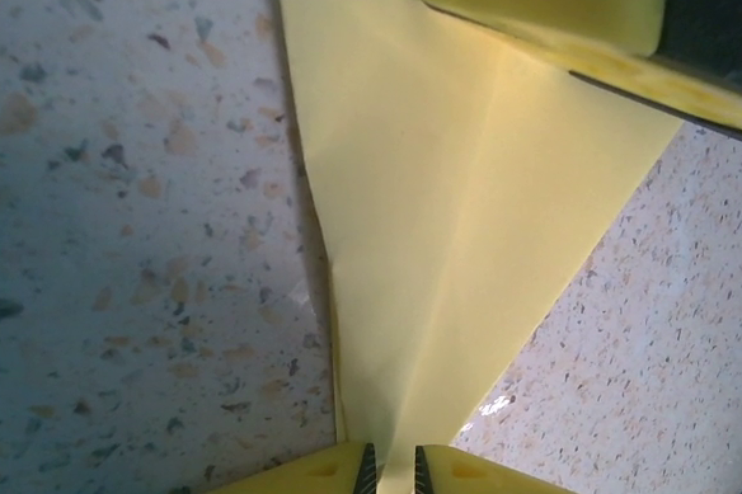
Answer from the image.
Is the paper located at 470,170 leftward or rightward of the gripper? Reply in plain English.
Relative to the gripper, the paper located at 470,170 is on the right.
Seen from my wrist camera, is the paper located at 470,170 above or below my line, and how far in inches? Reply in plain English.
In the tool frame, the paper located at 470,170's up/down displacement from the approach line is 2.0 in up.
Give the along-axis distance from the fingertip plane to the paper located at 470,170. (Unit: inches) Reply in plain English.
Along the tool axis, the paper located at 470,170 sits beyond the tool tip by 0.9 in.
